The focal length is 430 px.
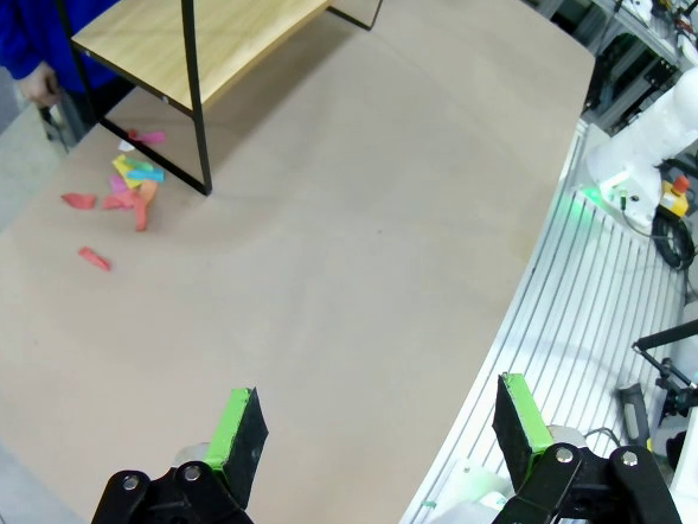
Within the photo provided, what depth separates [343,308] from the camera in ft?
1.612

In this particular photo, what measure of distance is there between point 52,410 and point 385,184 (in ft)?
1.628

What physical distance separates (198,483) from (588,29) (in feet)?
9.627

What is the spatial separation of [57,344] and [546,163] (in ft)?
2.426

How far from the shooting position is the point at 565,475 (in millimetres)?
84

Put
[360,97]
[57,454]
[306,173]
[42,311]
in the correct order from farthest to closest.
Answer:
[360,97], [306,173], [42,311], [57,454]

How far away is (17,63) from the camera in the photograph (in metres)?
0.517

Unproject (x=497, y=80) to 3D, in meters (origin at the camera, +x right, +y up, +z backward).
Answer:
(0.260, 0.320, -0.681)

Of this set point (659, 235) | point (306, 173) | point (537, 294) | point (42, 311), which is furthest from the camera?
point (659, 235)

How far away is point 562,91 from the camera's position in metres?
0.720

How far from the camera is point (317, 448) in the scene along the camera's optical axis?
1.424 feet

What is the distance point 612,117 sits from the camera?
1840 millimetres

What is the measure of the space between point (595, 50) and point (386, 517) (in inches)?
81.72

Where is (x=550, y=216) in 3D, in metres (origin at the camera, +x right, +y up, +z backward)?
(0.398, 0.090, -0.787)

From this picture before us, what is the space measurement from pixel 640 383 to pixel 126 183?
96.7cm

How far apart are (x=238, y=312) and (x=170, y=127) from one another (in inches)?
10.54

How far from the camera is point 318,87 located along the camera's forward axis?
1.937 ft

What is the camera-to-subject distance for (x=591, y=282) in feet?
2.499

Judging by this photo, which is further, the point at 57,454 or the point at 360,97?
the point at 360,97

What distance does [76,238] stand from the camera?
447mm

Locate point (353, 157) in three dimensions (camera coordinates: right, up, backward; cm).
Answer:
(0.6, 13.9, -56.1)

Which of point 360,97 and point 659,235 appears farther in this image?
point 659,235

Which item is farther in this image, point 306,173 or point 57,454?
point 306,173
